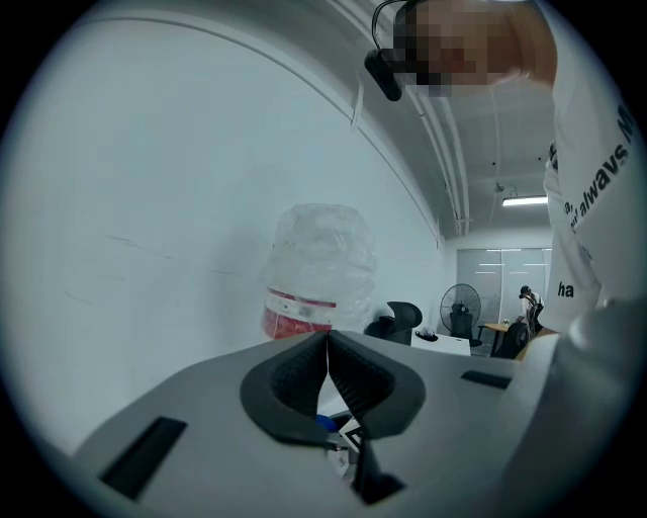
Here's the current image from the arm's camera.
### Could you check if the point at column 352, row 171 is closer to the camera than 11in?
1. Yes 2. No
2

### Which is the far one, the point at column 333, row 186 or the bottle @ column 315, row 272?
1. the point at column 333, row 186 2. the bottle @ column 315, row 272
1

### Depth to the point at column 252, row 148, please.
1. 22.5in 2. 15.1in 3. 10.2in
2

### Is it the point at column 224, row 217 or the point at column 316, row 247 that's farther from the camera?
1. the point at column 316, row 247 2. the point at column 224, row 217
2

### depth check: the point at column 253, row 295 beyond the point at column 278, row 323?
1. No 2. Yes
2

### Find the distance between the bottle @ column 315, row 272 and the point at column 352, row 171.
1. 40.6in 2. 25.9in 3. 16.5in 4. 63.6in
2

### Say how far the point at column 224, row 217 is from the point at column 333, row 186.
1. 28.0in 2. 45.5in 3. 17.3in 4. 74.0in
3

